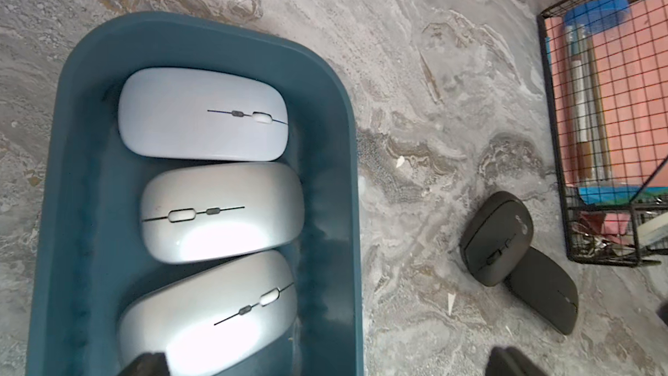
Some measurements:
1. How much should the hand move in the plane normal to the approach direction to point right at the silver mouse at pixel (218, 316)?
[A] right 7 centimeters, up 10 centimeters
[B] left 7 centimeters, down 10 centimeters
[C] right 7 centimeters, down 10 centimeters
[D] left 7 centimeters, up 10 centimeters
B
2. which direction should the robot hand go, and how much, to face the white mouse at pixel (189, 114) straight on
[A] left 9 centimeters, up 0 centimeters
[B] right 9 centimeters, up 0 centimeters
A
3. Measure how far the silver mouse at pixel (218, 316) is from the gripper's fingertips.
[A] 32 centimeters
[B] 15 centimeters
B
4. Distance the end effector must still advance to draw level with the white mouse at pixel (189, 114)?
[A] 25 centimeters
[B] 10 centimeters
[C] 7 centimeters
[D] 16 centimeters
D
